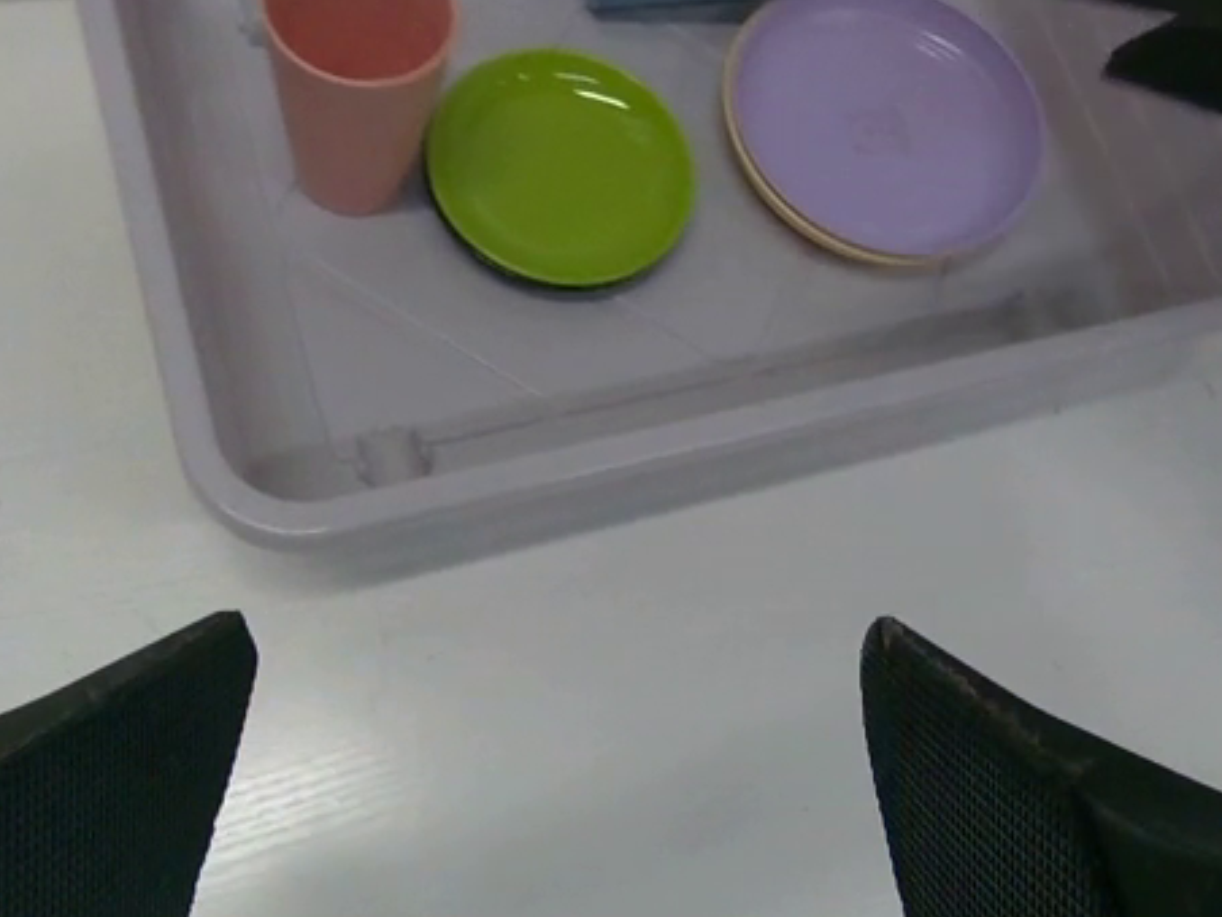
Should a person facing the camera turn left to look at the salmon-pink cup?

no

Would turning the camera left reduce the error in centring the lavender plate at pixel column 882, row 112?

no

